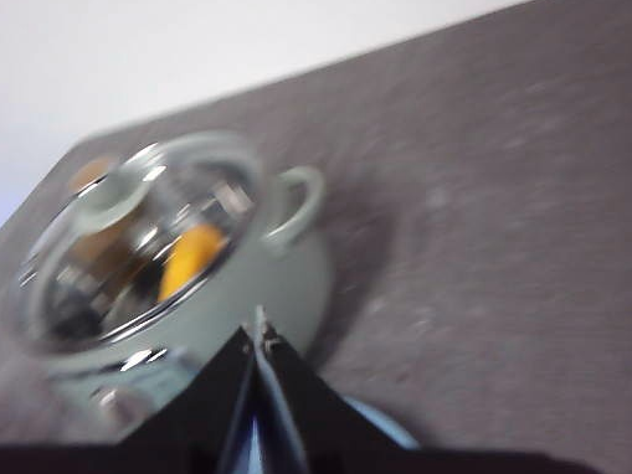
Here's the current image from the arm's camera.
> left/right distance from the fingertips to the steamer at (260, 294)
0.003 m right.
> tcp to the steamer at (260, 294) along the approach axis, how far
0.224 m.
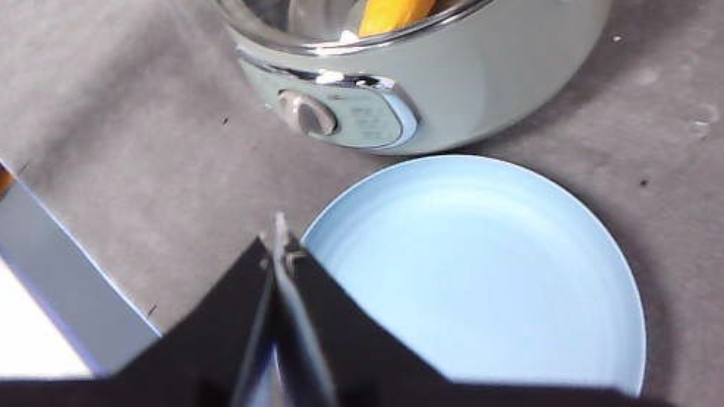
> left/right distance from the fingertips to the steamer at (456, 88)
0.099 m right.
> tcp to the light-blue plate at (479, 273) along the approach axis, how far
0.212 m.
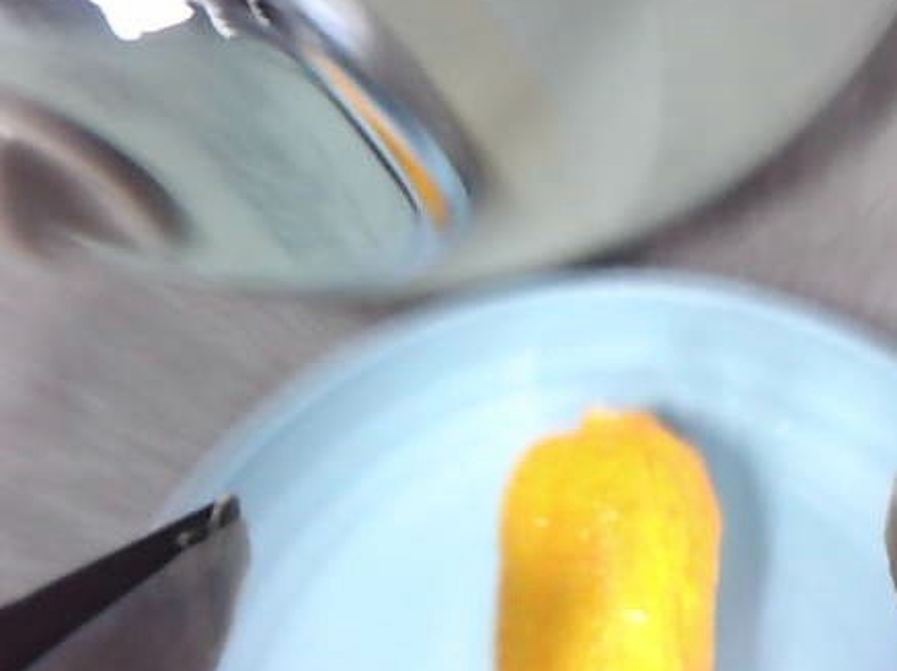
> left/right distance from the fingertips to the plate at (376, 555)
0.043 m left.
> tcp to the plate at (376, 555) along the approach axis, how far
0.055 m.
